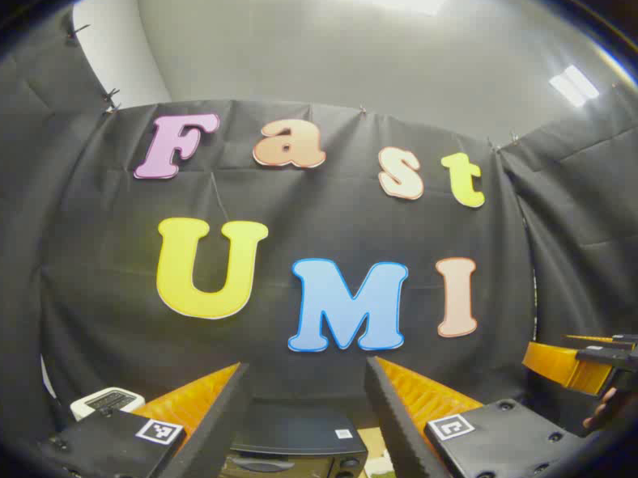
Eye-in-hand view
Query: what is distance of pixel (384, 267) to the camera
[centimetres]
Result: 78.7 centimetres
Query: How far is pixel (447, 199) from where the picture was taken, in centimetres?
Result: 91.8 centimetres
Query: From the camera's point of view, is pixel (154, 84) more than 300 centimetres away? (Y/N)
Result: N
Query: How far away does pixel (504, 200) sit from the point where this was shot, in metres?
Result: 0.927 metres
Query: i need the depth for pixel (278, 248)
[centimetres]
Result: 76.3 centimetres
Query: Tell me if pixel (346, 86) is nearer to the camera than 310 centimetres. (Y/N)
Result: Y
